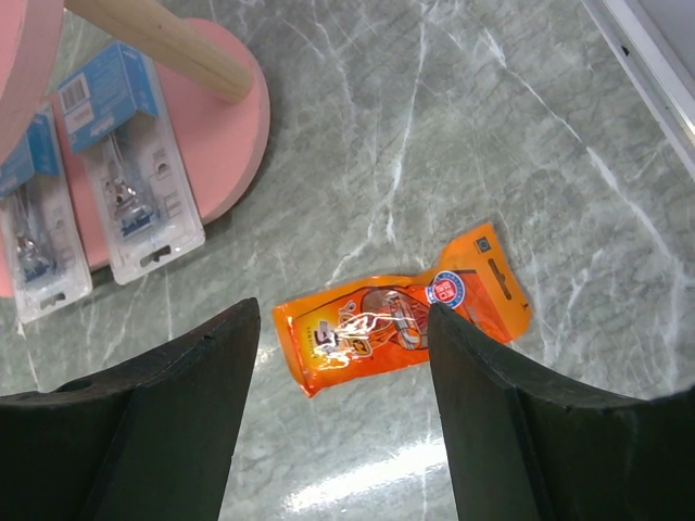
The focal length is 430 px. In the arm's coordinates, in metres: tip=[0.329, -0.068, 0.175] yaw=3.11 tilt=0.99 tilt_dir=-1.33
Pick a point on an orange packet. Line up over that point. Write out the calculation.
Orange packet: at (402, 319)
Going straight down, the gripper lands at: (437, 298)
Error right in the image ≈ -0.019 m
Error up in the image ≈ -0.014 m
Image right, in the arm's axes = (cos(yaw), sin(yaw)) = (cos(3.11), sin(3.11)) = (-1.000, 0.032)
Image up, in the arm's axes = (-sin(yaw), cos(yaw)) = (-0.032, -1.000)
Move = error right * image right + error up * image up = -0.019 * (-1.000, 0.032) + (-0.014) * (-0.032, -1.000) = (0.019, 0.013) m
Target = tip + move = (0.329, -0.068) + (0.019, 0.013) = (0.348, -0.055) m
Length of the move = sqrt(0.019^2 + 0.013^2) = 0.023 m
Already lined up (within 0.02 m)? 0.023 >= 0.02, so no
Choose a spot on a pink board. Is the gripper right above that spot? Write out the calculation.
Pink board: at (234, 121)
Going straight down, the gripper lands at: (437, 298)
Error right in the image ≈ -0.151 m
Error up in the image ≈ 0.137 m
Image right, in the arm's axes = (cos(yaw), sin(yaw)) = (cos(3.11), sin(3.11)) = (-1.000, 0.032)
Image up, in the arm's axes = (-sin(yaw), cos(yaw)) = (-0.032, -1.000)
Move = error right * image right + error up * image up = -0.151 * (-1.000, 0.032) + 0.137 * (-0.032, -1.000) = (0.147, -0.142) m
Target = tip + move = (0.329, -0.068) + (0.147, -0.142) = (0.476, -0.210) m
Length of the move = sqrt(0.147^2 + (-0.142)^2) = 0.204 m
Lined up (within 0.02 m)? 0.204 >= 0.02, so no
